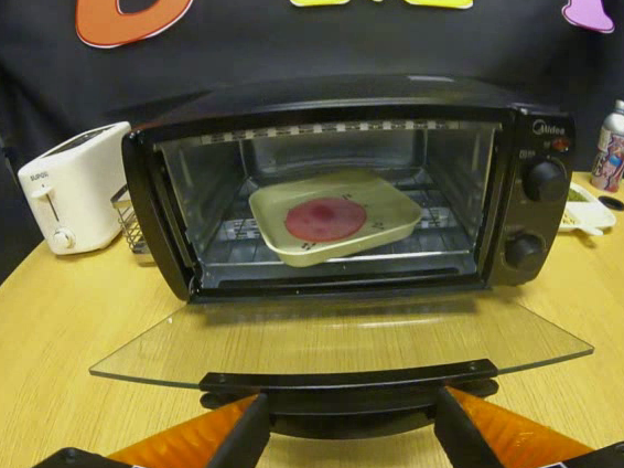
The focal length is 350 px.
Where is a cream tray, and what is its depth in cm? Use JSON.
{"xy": [385, 202], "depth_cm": 31.7}
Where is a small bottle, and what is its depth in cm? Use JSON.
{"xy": [611, 145], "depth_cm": 42.4}
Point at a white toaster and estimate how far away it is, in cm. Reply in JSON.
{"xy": [77, 189], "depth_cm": 32.2}
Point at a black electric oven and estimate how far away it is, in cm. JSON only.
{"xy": [537, 178], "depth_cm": 21.3}
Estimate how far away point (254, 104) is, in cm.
20.7
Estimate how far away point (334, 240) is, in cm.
27.2
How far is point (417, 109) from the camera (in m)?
0.196
